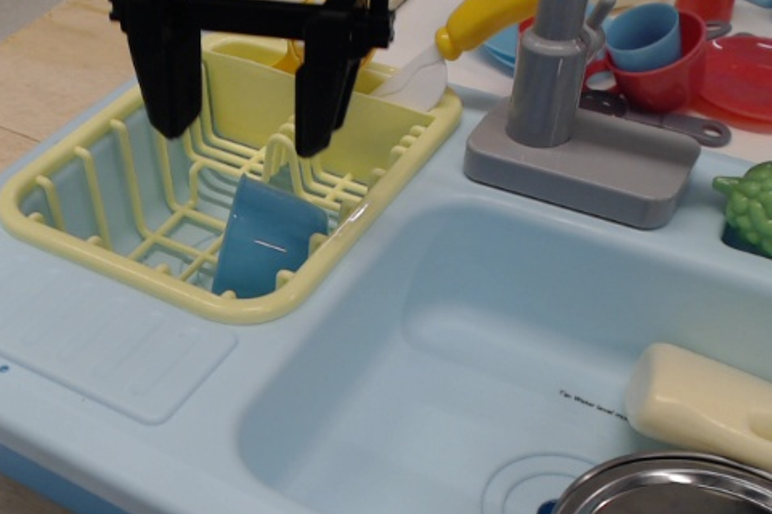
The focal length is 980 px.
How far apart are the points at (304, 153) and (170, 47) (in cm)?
6.2
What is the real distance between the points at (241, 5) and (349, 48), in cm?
4.2
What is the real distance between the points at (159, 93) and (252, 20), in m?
0.044
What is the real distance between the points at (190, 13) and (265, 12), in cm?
2.9
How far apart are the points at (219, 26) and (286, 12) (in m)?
0.026
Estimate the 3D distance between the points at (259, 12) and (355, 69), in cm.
4.0
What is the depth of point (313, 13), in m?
0.327
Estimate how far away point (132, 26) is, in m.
0.342
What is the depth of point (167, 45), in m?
0.347
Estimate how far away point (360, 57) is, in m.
0.338
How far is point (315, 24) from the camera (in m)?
0.316
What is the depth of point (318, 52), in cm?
32.1
